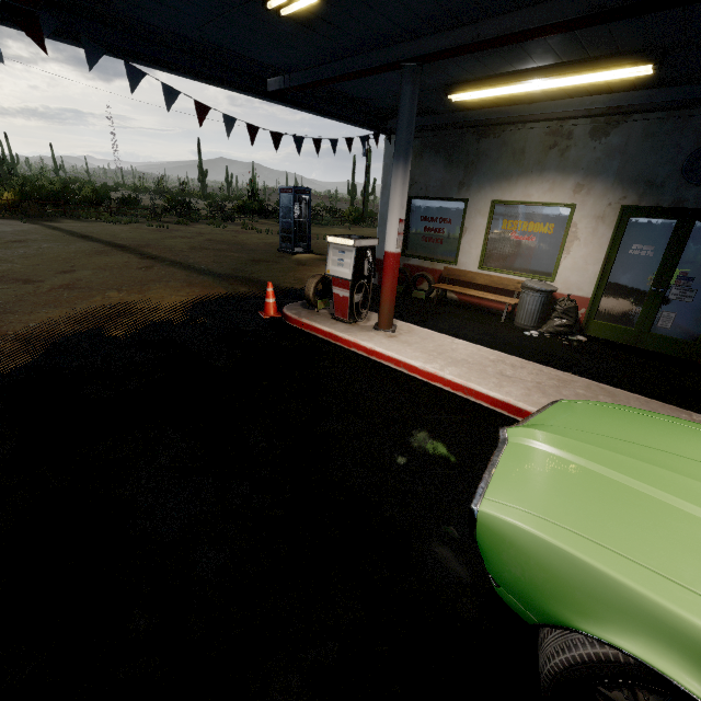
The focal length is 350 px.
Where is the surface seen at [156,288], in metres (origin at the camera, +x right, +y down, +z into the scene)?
(-4.86, -1.55, 8.76)

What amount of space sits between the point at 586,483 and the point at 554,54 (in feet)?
18.7

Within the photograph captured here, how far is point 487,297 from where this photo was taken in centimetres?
802

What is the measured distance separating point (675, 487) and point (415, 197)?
28.9 feet

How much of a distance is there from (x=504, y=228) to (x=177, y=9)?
22.7 ft

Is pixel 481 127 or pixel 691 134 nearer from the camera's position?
pixel 691 134

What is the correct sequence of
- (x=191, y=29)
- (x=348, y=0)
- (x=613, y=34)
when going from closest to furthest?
(x=348, y=0) → (x=613, y=34) → (x=191, y=29)

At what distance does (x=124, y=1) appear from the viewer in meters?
4.13

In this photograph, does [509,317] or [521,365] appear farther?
[509,317]

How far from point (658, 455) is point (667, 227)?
6263 mm

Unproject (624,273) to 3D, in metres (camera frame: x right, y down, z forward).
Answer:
(5.34, -1.50, 6.82)

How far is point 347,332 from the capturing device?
6.12 metres

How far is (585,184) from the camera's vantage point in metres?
6.82

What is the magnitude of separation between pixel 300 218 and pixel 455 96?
418 inches

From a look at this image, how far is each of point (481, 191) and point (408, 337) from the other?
15.0 ft

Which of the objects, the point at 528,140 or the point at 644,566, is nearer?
the point at 644,566

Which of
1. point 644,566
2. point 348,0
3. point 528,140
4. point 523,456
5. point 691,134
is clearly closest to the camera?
point 644,566

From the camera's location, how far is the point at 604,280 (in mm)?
7051

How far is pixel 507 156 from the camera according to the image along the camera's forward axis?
7.60 m

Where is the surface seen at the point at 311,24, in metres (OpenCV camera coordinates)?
(-0.49, -4.07, 4.38)

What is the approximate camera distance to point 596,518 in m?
1.72

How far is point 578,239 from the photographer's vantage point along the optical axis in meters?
7.11

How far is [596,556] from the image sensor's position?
5.03ft
